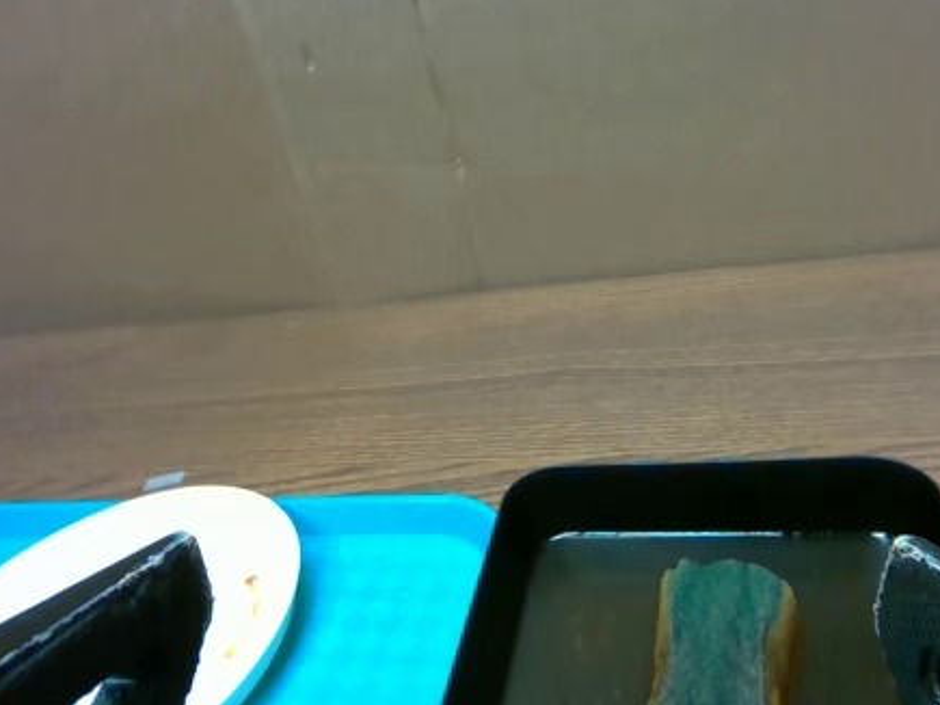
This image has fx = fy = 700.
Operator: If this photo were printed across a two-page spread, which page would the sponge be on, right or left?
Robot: Right.
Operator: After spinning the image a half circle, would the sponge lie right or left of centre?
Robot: Left.
